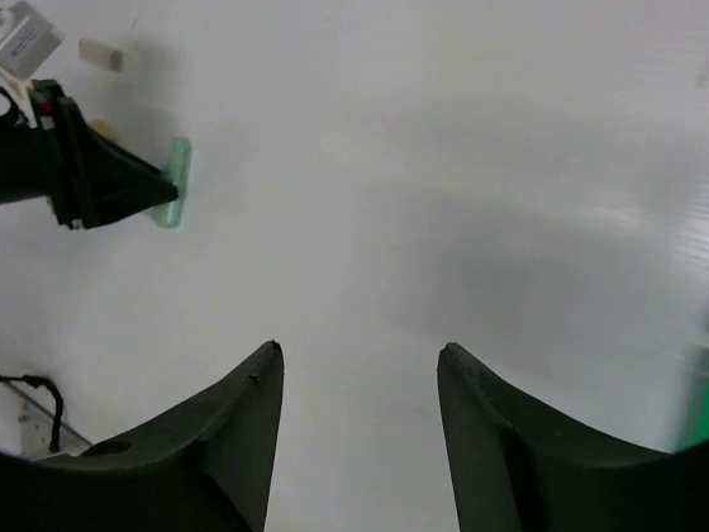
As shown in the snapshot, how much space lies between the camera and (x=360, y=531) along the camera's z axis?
1.338ft

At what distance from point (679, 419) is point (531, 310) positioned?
0.10 metres

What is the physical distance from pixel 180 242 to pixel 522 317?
326mm

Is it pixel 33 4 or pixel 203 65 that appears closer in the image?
pixel 203 65

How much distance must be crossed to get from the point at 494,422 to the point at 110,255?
54.2 cm

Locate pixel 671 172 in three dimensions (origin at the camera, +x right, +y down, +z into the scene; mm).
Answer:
(175, -51, 269)

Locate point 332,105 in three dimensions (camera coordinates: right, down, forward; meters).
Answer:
(-0.016, -0.120, 0.378)

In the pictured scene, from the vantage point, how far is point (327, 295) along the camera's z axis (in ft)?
1.31

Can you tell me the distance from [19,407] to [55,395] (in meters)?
0.10

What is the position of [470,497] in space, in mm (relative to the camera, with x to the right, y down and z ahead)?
(24, 49, 103)

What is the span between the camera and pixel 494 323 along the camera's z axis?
1.082 feet

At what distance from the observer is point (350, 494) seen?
0.41 m

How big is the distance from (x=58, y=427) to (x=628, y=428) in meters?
0.64

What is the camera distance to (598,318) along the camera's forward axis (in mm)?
296

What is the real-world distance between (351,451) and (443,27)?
0.32 metres

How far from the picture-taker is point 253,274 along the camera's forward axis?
0.44 meters

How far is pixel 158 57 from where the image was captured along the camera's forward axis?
471 millimetres

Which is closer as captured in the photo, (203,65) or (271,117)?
(271,117)

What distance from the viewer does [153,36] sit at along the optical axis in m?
0.47

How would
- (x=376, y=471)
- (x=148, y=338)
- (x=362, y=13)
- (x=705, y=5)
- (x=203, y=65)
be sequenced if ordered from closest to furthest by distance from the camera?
1. (x=705, y=5)
2. (x=362, y=13)
3. (x=376, y=471)
4. (x=203, y=65)
5. (x=148, y=338)

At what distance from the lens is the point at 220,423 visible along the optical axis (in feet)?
0.28

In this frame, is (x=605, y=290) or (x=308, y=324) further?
(x=308, y=324)

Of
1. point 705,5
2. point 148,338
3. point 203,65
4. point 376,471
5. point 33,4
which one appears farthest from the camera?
point 33,4
